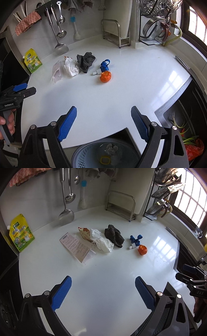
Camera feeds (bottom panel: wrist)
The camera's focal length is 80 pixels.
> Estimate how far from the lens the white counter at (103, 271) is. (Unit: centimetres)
24.7 cm
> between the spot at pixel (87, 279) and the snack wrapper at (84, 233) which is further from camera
The snack wrapper at (84, 233)
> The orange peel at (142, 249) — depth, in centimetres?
28.5 cm
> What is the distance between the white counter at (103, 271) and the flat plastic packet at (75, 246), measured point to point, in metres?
0.135 m
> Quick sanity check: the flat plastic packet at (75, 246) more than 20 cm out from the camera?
Yes
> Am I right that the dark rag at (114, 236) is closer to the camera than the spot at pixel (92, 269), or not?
No
